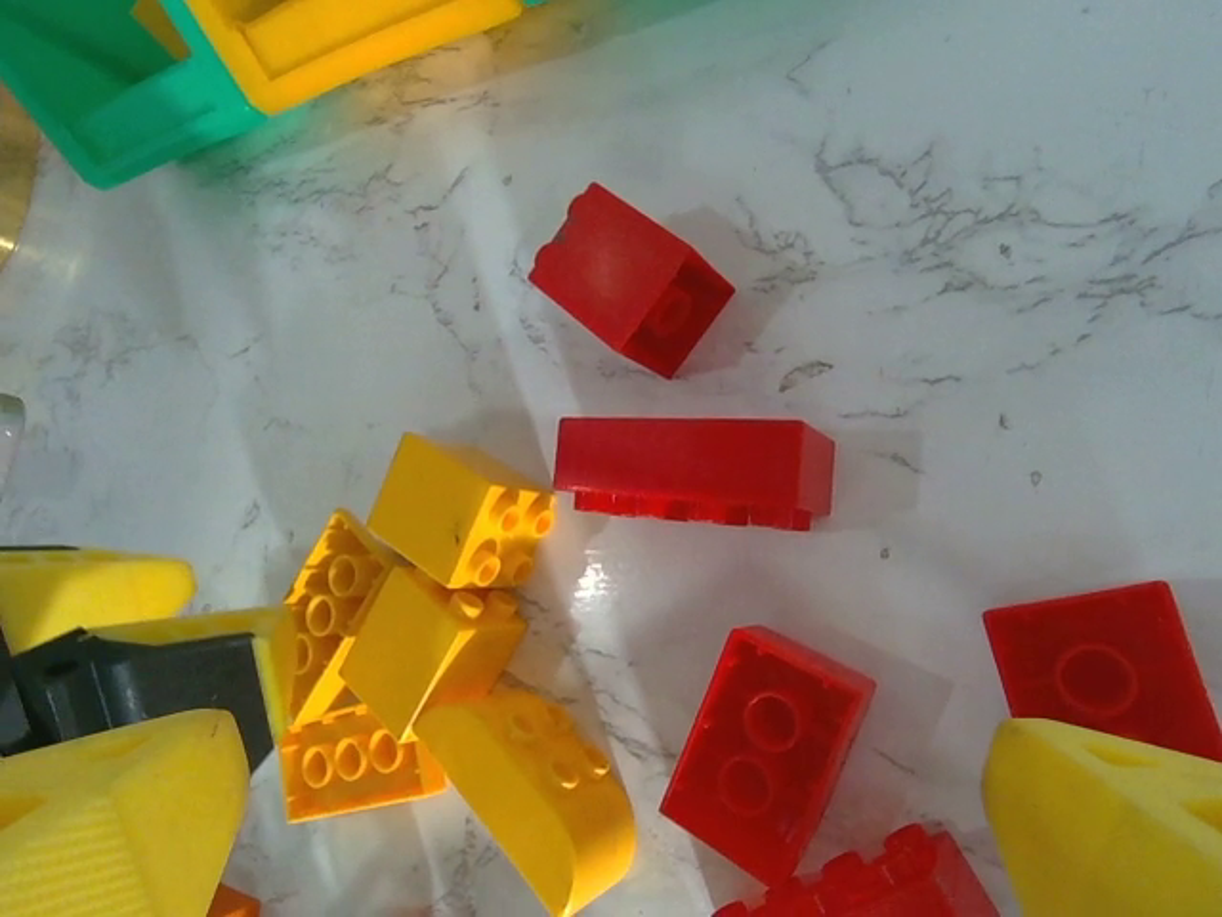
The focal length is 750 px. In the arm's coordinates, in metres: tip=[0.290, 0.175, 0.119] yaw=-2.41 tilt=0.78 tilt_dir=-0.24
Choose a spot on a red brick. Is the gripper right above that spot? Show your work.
Red brick: pixel (768, 747)
Spot straight below the gripper: (806, 692)
Error right in the picture ~ -0.009 m
Error up in the picture ~ -0.012 m
Picture right, in the arm's axes = (cos(yaw), sin(yaw)) = (cos(-2.41), sin(-2.41)) = (-0.744, -0.668)
Picture up, in the arm's axes = (-sin(yaw), cos(yaw)) = (0.668, -0.744)
Move = error right * picture right + error up * picture up = -0.009 * (-0.744, -0.668) + (-0.012) * (0.668, -0.744) = (-0.001, 0.015) m
Goal = tip + move = (0.290, 0.175) + (-0.001, 0.015) = (0.289, 0.190) m
Length of the move = sqrt((-0.001)**2 + 0.015**2) = 0.015 m
Lined up (within 0.02 m)? 0.015 < 0.02, so yes
